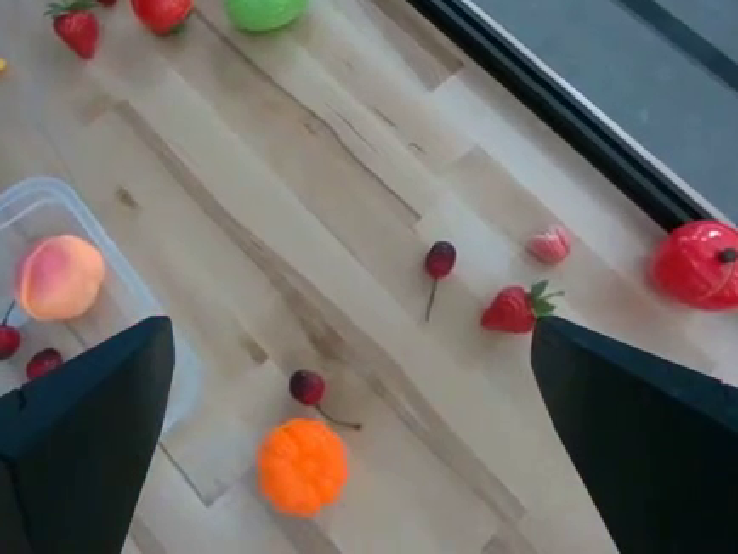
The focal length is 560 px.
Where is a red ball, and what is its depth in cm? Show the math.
Pixel: (706, 265)
Edge pixels: (704, 221), (704, 310)
Apparent size = 310 - 221 = 89 px
True size ≈ 5.6 cm
Depth = focal length × true size / apparent size = 560 × 5.6 / 89 = 35.2 cm
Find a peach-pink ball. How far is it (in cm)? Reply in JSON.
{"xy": [62, 276], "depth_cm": 33.1}
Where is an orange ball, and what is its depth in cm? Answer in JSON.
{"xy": [305, 464], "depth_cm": 30.9}
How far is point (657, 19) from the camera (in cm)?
150.5
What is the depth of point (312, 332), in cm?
36.9
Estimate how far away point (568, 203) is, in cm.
40.3
